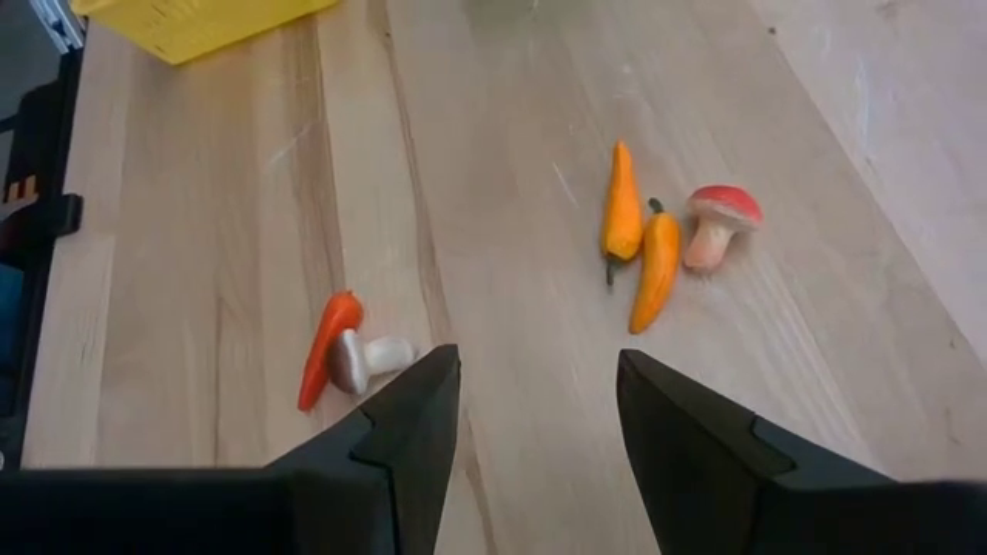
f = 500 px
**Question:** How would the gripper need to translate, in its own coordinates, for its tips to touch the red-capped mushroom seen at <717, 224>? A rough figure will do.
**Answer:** Relative to the jaws and in their own frame, the red-capped mushroom seen at <717, 224> is 77mm right, 7mm up and 98mm forward.

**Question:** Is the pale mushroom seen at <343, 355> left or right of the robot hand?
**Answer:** The lateral correction needed for the pale mushroom seen at <343, 355> is to the left.

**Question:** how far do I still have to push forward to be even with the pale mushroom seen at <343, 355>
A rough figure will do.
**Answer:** The forward offset of the pale mushroom seen at <343, 355> from the gripper's fingertips along the tool axis is 98mm.

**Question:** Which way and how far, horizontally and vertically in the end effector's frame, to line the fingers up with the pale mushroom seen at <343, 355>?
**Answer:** To line the gripper up with the pale mushroom seen at <343, 355> in its own frame, it should move 78mm left and 52mm down.

